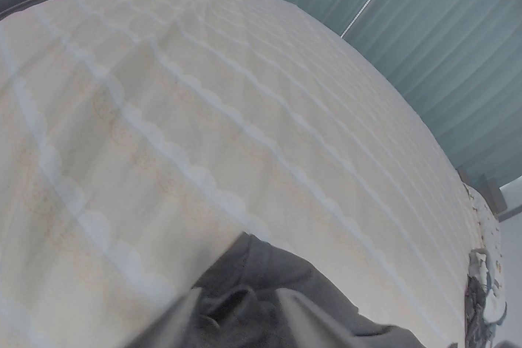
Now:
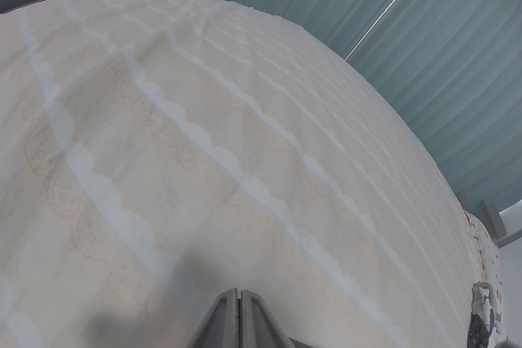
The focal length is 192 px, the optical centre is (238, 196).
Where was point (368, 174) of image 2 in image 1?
[351, 131]
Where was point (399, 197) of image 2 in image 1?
[382, 153]
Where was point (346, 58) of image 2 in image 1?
[344, 32]
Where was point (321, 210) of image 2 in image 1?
[306, 151]
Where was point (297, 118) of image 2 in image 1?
[287, 86]
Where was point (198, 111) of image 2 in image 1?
[209, 82]
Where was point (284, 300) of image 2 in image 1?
[278, 205]
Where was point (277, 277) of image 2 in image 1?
[272, 189]
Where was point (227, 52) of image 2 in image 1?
[227, 36]
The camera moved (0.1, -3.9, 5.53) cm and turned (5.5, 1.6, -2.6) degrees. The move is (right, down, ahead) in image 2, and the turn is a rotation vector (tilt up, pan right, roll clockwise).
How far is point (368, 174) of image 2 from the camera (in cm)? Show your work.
In image 1: (351, 131)
Lens distortion: too large to triangulate
Depth ≈ 22.9 cm
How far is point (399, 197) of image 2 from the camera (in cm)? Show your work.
In image 1: (382, 153)
Lens distortion: too large to triangulate
Depth ≈ 24.9 cm
